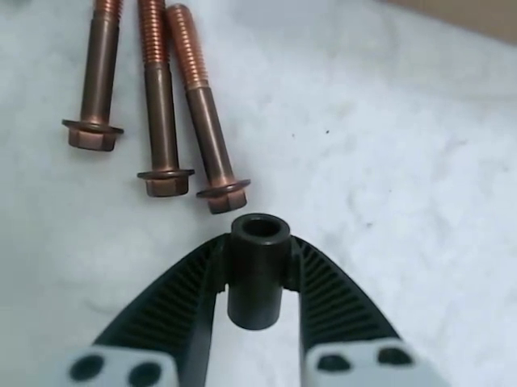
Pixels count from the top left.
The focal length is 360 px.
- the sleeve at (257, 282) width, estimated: 2 centimeters.
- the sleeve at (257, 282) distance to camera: 12 centimeters.
